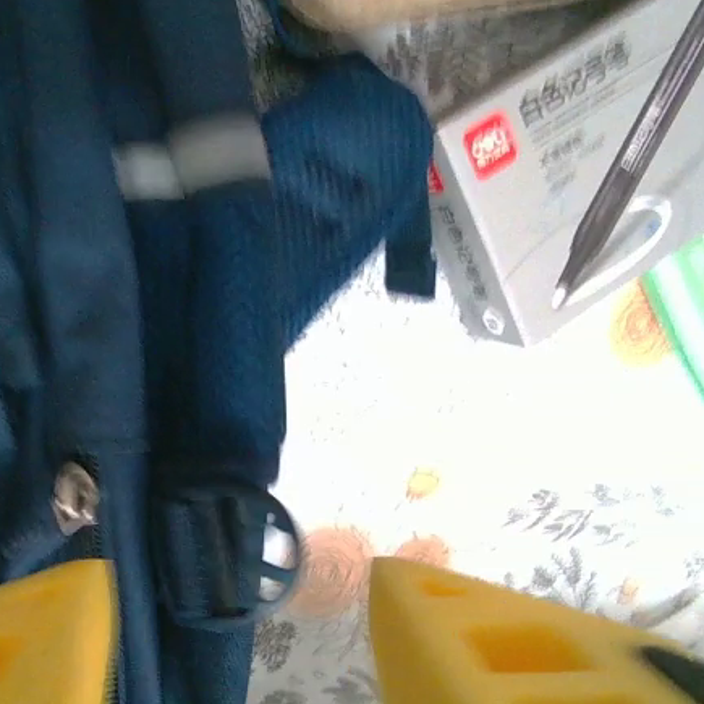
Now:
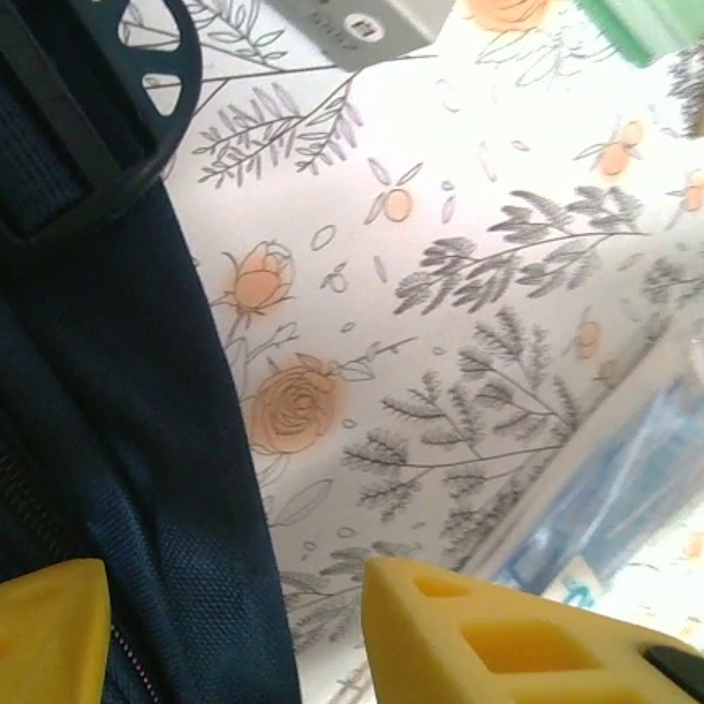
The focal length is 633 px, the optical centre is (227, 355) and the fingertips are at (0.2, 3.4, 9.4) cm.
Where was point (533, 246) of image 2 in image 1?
[606, 512]
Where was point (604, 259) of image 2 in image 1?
[655, 538]
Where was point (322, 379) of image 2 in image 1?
[440, 554]
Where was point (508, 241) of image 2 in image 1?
[591, 504]
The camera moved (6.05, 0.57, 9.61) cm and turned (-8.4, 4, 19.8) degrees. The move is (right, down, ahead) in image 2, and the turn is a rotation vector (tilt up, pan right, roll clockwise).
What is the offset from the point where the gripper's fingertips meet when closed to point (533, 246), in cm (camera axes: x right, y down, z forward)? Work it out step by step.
Match in image 1: (606, 512)
Lens distortion: small
Without the rotation = (606, 512) rotated by (8.4, -4, -19.8) degrees = (559, 292)
Shift in y = 292 - 246 = 46 px
Pixels from centre = 292 - 355 = -63 px
Depth = (focal length · move down - pixels from centre · move ahead) / shift = (633 · 0.57 - (-63) · 9.61) / 46 = (360.81 - (-605.43)) / 46 = 966.24 / 46 = 21.0 cm
Right of the camera = (x - centre x) · depth / focal length = (533 - 227) · 21.0 / 633 = 10.2 cm
Down from the camera = (y - centre y) · depth / focal length = (246 - 355) · 21.0 / 633 = -3.6 cm
Offset = (right, down, depth) - fingertips = (10.2, -3.6, 21.0) - (0.2, 3.4, 9.4) = (10.0, -7.0, 11.6) cm
Between the fingers? no
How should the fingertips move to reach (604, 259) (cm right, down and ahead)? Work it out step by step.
Match in image 1: (655, 538)
Lens distortion: small
Without the rotation = (655, 538) rotated by (8.4, -4, -19.8) degrees = (607, 299)
Shift in y = 299 - 259 = 40 px
Pixels from centre = 299 - 355 = -56 px
Depth = (focal length · move down - pixels from centre · move ahead) / shift = (633 · 0.57 - (-56) · 9.61) / 40 = (360.81 - (-538.16)) / 40 = 898.97 / 40 = 22.5 cm
Right of the camera ≈ 13.6 cm
Down from the camera ≈ -3.4 cm
Offset = (right, down, depth) - fingertips = (13.6, -3.4, 22.5) - (0.2, 3.4, 9.4) = (13.4, -6.8, 13.1) cm
Between the fingers? no
